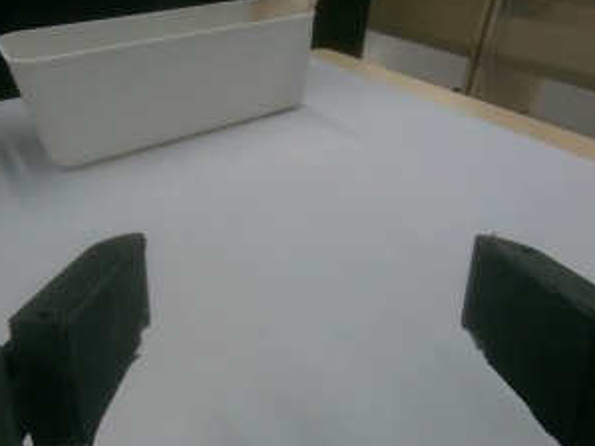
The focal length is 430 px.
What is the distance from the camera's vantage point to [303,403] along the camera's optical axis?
20.1cm

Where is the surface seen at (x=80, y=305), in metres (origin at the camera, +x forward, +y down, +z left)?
(0.063, 0.013, 0.033)

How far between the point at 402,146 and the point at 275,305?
0.224 metres

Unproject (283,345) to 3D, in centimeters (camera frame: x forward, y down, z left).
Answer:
(22.5, 6.4, 0.8)

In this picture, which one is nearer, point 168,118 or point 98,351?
point 98,351

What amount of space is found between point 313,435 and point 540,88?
234.2 centimetres

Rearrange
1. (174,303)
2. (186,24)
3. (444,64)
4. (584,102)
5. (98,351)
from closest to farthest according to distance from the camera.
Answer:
(98,351) < (174,303) < (186,24) < (444,64) < (584,102)

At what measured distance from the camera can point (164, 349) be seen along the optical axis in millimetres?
220

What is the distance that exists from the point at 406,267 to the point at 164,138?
0.242 m

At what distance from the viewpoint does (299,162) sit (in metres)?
0.375

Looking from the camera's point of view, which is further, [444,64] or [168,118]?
[444,64]

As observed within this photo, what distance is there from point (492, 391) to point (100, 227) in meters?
0.258

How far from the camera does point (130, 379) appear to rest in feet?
0.674

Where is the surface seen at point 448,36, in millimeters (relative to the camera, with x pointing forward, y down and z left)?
(1707, -714, -576)

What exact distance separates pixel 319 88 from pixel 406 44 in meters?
1.561

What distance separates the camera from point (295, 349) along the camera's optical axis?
22.4cm

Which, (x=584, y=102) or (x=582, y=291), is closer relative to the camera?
(x=582, y=291)

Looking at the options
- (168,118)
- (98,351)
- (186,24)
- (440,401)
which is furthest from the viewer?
(186,24)

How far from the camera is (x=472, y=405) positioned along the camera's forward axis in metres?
0.204

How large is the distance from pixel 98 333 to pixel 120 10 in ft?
3.091

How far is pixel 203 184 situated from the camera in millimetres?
344

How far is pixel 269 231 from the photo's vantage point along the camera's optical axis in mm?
299

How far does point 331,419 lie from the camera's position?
0.641ft
